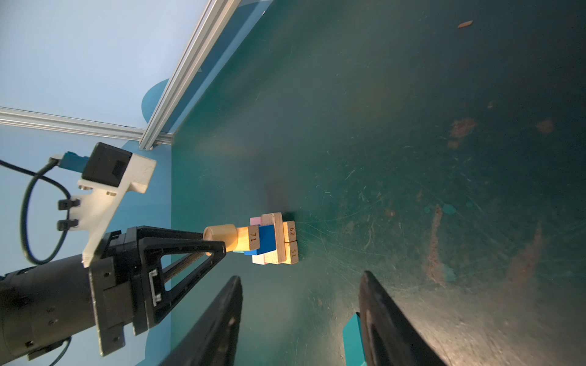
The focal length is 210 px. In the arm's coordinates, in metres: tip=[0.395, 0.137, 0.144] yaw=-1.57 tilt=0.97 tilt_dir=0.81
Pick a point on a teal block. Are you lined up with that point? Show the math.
Teal block: at (352, 332)
Where the gripper would land, going straight down: (398, 242)
Gap right in the picture ≈ -0.046 m
Gap up in the picture ≈ -0.085 m
Picture right, in the arm's axes = (cos(yaw), sin(yaw)) = (cos(-1.57), sin(-1.57)) = (0.001, -1.000)
Picture up, in the arm's axes = (-sin(yaw), cos(yaw)) = (1.000, 0.001)
Move = gap right × picture right + gap up × picture up = -0.046 × (0.001, -1.000) + (-0.085) × (1.000, 0.001) = (-0.085, 0.046) m
Target = tip + move = (0.395, 0.137) + (-0.085, 0.046) = (0.310, 0.183) m
Distance to move = √((-0.085)² + 0.046²) = 0.097 m
Lined up (within 0.02 m)? 0.097 ≥ 0.02, so no
